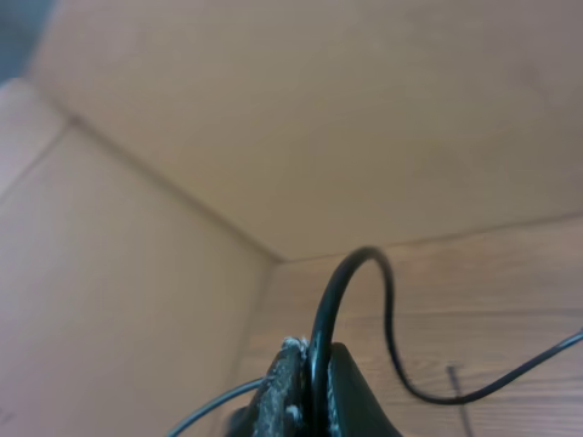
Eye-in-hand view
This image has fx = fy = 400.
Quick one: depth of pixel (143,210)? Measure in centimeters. 105.3 centimeters.
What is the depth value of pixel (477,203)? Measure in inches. 26.3 inches.
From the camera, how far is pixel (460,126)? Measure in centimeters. 54.6 centimeters.
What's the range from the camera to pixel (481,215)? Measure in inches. 27.3 inches.
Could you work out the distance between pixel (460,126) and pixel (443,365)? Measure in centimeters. 39.3 centimeters.
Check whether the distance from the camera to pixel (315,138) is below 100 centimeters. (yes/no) Yes.
